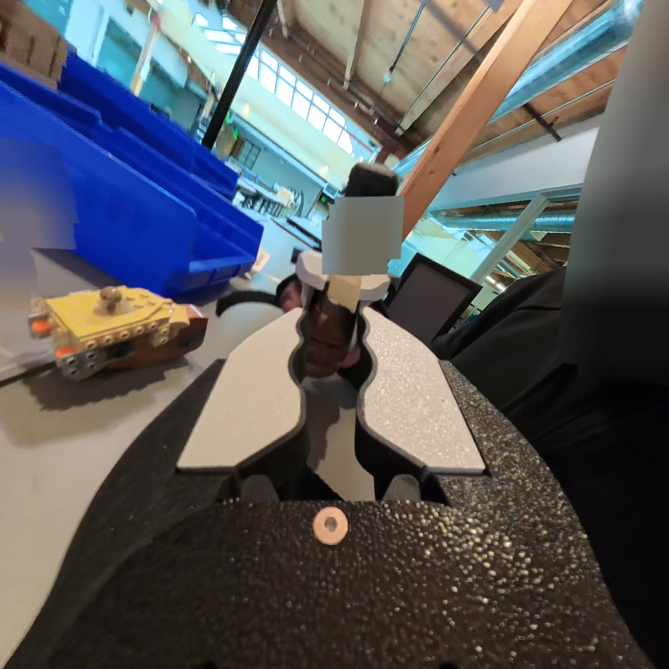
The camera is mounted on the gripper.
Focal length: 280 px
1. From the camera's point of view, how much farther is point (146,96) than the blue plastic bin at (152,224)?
roughly 459.2cm
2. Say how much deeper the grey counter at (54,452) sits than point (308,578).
roughly 9.1cm
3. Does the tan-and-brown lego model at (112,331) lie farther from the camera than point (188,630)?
yes
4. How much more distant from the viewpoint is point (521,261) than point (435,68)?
roughly 116.6cm
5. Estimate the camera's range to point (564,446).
roughly 22.4cm
